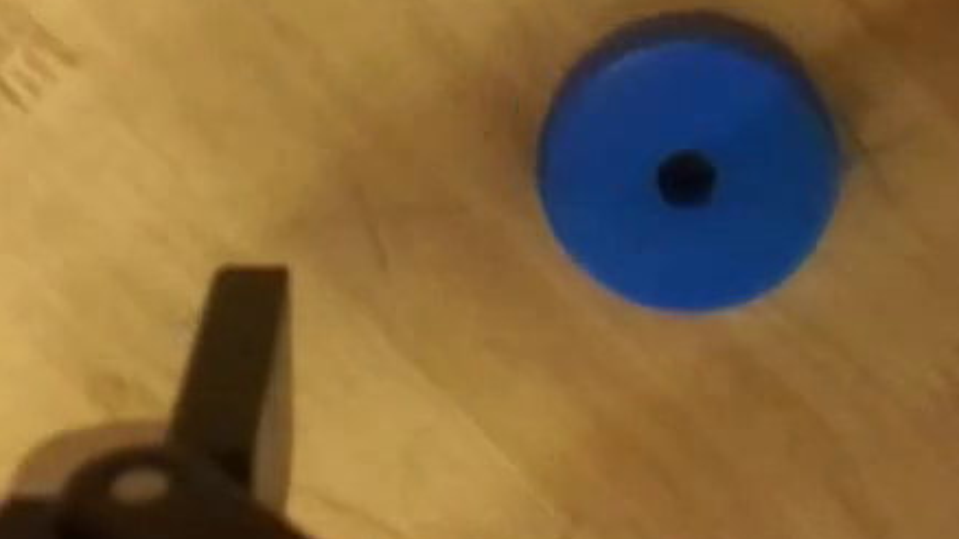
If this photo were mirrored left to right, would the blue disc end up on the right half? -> no
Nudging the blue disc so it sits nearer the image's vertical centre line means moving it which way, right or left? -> left
